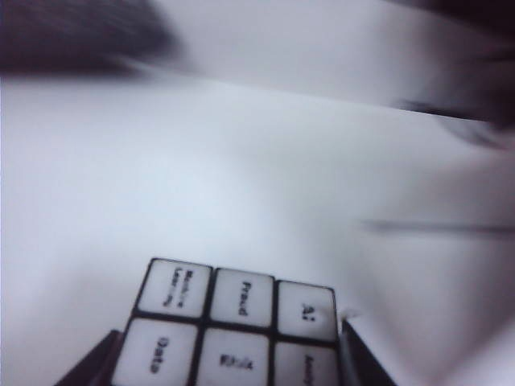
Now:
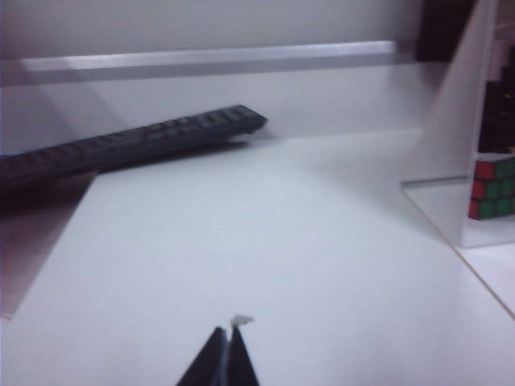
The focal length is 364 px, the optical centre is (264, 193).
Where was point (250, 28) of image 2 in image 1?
out of view
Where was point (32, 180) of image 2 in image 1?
out of view
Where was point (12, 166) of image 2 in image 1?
out of view
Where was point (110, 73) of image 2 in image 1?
out of view
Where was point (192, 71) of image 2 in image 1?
out of view
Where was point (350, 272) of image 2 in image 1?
out of view
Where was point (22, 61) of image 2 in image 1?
out of view
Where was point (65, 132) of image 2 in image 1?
out of view
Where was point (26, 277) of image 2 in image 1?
out of view
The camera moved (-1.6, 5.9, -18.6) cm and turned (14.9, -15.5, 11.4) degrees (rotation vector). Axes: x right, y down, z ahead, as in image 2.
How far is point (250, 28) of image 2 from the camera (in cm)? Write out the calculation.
Match in image 1: out of view, so can't triangulate
Depth by eye ≈ 56.8 cm
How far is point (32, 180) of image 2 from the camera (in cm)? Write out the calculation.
Match in image 1: out of view, so can't triangulate
Depth by eye ≈ 40.6 cm
